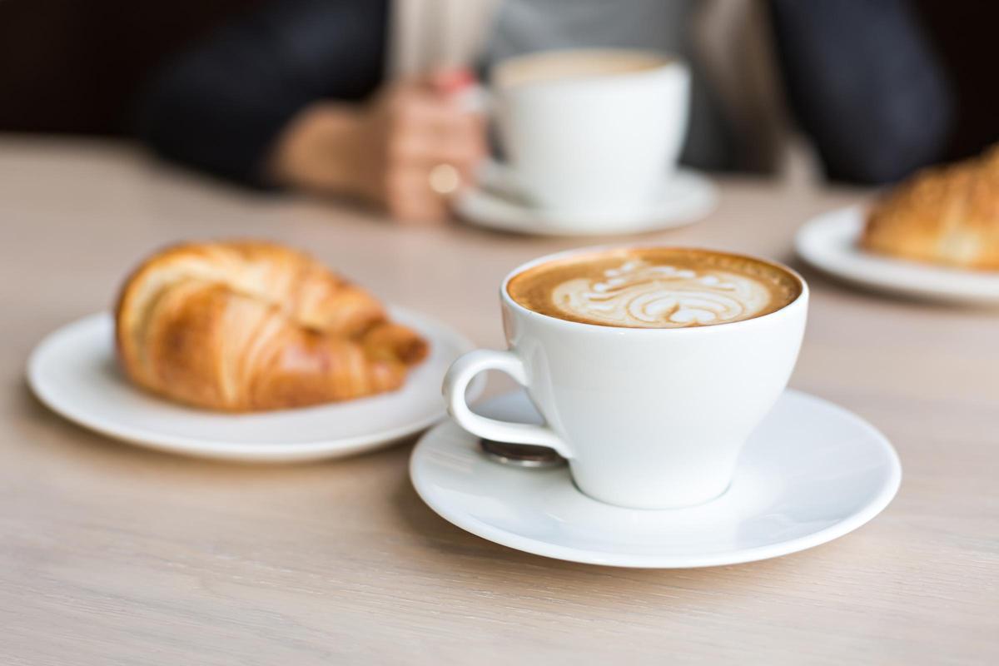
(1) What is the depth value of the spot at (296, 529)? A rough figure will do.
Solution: 0.55 meters
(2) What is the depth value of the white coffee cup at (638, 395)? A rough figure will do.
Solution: 0.51 meters
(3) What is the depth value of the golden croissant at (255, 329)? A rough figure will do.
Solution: 0.62 meters
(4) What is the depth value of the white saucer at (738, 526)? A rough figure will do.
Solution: 0.51 meters
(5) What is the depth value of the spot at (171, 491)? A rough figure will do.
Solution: 0.57 meters
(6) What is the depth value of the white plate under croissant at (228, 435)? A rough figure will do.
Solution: 0.59 meters
